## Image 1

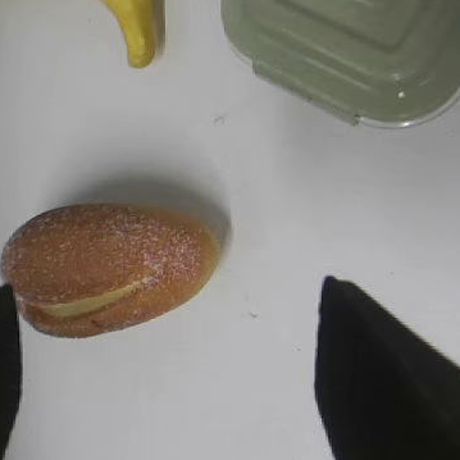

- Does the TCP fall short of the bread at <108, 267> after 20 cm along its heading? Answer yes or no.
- no
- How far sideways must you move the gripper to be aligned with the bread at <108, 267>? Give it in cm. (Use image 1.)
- left by 2.3 cm
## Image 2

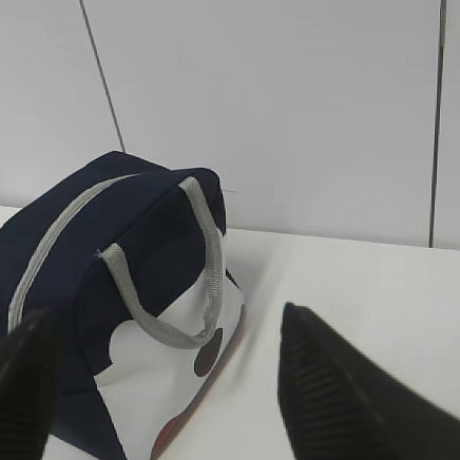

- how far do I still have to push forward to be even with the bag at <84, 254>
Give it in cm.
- 24.6 cm
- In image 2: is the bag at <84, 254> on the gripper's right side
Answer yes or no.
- no
